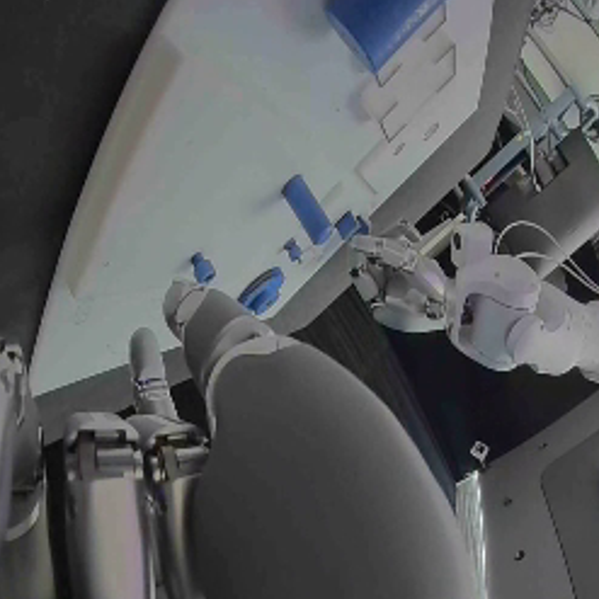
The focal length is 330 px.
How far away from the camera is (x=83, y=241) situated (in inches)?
4.55

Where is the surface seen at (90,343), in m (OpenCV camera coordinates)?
(-0.138, 0.019, 0.187)

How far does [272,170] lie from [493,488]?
13.931 ft

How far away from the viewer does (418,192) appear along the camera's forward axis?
541 mm

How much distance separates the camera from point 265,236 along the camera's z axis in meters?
0.250

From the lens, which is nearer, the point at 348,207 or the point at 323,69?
the point at 323,69

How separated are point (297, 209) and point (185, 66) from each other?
0.111 metres

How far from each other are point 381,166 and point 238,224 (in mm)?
171

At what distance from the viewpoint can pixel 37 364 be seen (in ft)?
0.507

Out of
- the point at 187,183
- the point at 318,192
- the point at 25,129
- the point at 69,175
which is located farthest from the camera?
the point at 318,192

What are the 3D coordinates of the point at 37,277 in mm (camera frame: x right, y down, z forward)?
(-122, -14, 123)

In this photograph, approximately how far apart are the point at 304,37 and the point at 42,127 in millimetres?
112

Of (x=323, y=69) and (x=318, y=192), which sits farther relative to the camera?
(x=318, y=192)

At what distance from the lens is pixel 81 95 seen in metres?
0.091

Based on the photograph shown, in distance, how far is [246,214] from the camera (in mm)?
196

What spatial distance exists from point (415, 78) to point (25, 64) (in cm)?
20.5

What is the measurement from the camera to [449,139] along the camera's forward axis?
1.399 ft

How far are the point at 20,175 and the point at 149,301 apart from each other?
0.130 metres

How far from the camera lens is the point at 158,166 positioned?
0.376 ft

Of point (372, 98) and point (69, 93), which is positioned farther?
point (372, 98)

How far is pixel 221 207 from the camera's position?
6.71 inches

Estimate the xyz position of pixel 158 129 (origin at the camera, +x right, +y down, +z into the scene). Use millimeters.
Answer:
(-46, -49, 102)

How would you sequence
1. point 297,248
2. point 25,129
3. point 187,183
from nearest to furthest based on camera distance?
point 25,129 < point 187,183 < point 297,248
